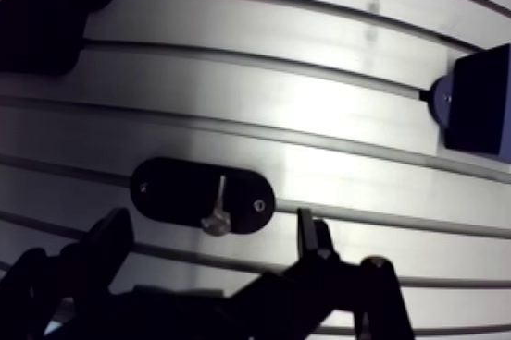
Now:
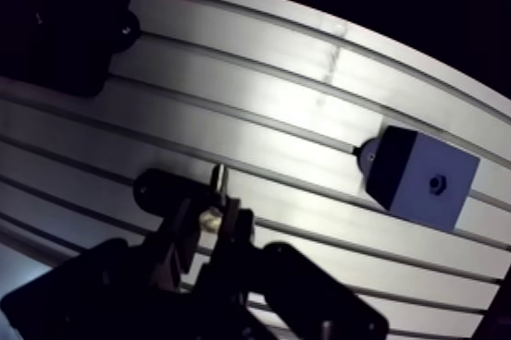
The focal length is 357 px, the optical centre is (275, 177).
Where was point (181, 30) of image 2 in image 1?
out of view
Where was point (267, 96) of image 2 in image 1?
[299, 36]
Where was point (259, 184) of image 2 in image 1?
[306, 157]
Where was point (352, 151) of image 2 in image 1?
[419, 97]
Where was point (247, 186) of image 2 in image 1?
[289, 162]
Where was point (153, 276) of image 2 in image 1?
on the gripper
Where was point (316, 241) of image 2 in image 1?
[392, 226]
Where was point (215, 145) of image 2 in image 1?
[240, 110]
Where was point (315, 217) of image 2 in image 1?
[387, 192]
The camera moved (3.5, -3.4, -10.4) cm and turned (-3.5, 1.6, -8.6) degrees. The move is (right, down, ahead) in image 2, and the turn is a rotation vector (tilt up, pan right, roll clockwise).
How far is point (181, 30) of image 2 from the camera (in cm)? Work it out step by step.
In image 1: out of view, so can't triangulate
Estimated depth ≈ 31.8 cm
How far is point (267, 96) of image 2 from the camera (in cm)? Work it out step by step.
In image 1: (299, 36)
Lens distortion: too large to triangulate
Estimated depth ≈ 33.8 cm
